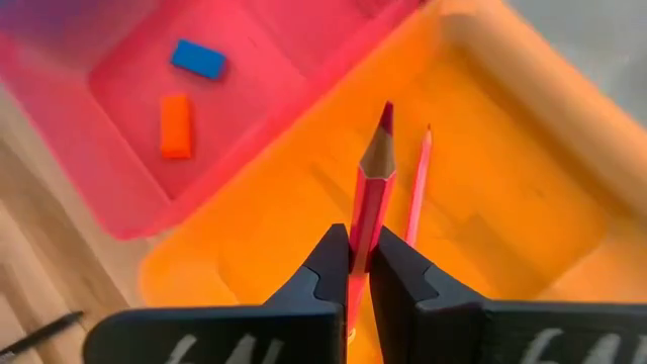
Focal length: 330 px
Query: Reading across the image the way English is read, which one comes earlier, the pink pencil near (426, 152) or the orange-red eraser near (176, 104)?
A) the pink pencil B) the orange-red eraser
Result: B
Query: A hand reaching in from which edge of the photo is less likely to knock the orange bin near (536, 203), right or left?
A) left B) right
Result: A
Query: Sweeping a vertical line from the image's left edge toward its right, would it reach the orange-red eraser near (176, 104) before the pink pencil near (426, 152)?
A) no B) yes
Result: B
